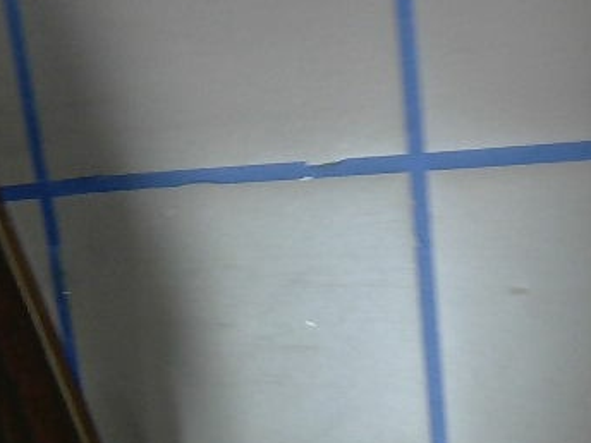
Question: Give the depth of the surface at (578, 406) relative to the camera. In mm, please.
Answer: ~422 millimeters

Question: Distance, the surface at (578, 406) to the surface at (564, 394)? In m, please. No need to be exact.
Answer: ~0.01 meters

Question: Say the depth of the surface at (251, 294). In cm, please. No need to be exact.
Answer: ~48 centimeters

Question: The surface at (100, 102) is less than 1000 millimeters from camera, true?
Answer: yes

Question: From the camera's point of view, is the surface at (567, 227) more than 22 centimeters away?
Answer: yes

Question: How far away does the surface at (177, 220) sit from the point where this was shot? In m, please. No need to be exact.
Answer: ~0.49 meters

